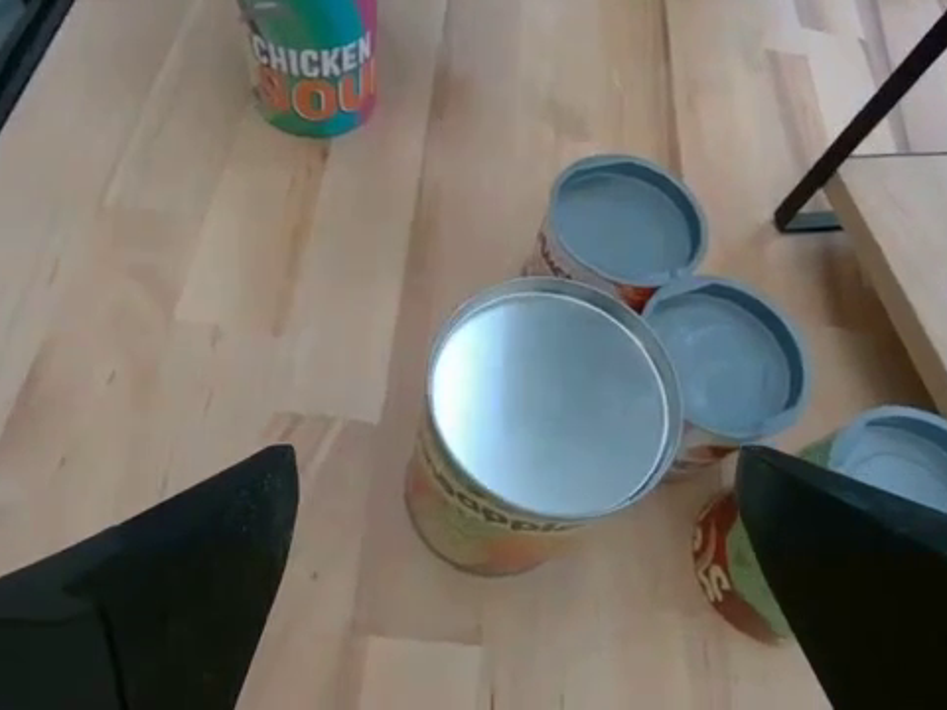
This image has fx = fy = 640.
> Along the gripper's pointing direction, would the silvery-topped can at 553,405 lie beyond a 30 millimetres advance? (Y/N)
Y
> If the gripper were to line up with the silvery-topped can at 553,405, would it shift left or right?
right
